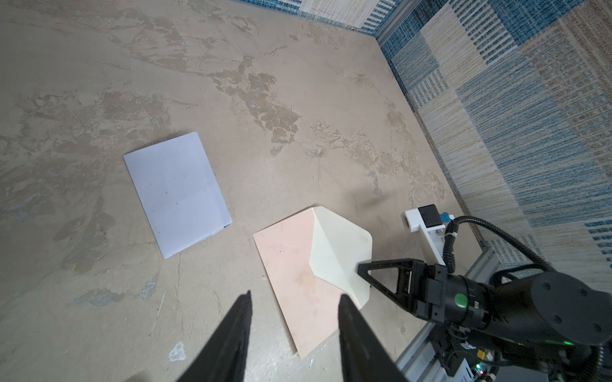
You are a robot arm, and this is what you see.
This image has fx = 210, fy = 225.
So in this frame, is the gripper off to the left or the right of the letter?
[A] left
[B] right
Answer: [B]
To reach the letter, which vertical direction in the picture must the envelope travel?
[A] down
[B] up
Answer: [B]
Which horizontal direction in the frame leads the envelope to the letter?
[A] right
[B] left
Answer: [B]
